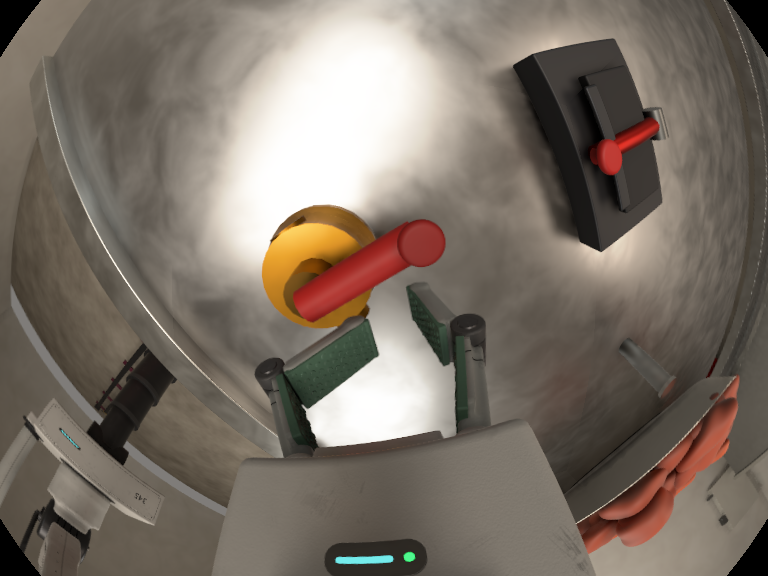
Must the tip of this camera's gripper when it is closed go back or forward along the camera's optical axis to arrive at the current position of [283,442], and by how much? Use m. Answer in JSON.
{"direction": "back", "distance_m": 0.075}

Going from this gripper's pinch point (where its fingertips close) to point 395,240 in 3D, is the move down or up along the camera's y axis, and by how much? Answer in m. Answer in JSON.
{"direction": "up", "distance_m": 0.037}

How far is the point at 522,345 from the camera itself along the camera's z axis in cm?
23.9

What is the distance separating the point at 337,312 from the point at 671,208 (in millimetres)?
396

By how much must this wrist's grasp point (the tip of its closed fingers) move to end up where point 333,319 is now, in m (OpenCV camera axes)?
(-0.029, 0.002, 0.010)

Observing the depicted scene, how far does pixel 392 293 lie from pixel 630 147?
21.9 cm

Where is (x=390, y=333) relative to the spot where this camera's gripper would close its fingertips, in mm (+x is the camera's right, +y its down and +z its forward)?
(8, 20, 63)

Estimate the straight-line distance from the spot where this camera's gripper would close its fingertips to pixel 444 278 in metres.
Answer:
0.07

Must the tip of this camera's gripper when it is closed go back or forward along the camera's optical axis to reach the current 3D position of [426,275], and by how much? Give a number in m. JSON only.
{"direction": "forward", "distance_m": 0.043}

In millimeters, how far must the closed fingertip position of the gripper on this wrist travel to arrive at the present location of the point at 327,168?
102

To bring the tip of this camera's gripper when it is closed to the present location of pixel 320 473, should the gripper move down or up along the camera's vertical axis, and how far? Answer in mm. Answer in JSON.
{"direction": "down", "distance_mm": 25}

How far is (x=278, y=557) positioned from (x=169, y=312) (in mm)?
249

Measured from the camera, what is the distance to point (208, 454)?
1708mm

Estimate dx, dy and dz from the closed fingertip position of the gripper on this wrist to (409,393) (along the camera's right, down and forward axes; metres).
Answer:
(0.028, 0.087, 0.095)

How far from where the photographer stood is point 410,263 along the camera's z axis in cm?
10.9

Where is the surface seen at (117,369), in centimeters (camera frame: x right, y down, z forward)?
(-205.6, 62.9, 128.3)

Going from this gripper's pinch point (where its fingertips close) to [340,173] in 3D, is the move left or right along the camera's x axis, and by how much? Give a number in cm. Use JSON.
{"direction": "left", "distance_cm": 2.6}

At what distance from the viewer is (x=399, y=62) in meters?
0.14

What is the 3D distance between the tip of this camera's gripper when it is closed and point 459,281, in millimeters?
81

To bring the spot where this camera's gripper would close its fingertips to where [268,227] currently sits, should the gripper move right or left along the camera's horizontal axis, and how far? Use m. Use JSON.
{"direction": "left", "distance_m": 0.079}
